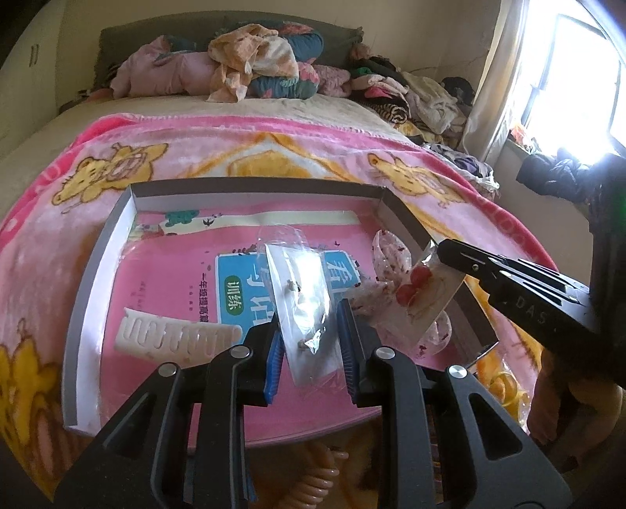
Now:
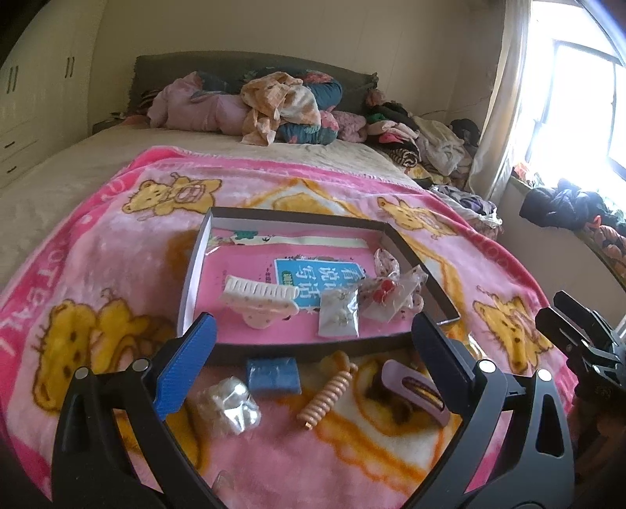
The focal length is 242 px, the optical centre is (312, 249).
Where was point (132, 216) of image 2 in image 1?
[59, 208]
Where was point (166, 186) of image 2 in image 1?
[104, 161]
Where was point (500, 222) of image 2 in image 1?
[497, 186]
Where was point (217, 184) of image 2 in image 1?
[161, 150]
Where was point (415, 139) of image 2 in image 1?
[404, 94]
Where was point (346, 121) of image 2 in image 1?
[329, 75]
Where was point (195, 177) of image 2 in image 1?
[138, 145]
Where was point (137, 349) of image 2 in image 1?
[50, 414]
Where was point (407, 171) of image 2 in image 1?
[396, 127]
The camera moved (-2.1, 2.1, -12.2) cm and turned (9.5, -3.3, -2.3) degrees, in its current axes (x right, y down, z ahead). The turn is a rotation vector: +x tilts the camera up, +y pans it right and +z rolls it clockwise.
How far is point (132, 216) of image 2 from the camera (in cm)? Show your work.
In image 1: (59, 208)
Lens distortion: too large to triangulate
Depth ≈ 33.3 cm
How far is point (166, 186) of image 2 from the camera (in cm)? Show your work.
In image 1: (104, 161)
Lens distortion: too large to triangulate
Depth ≈ 44.4 cm
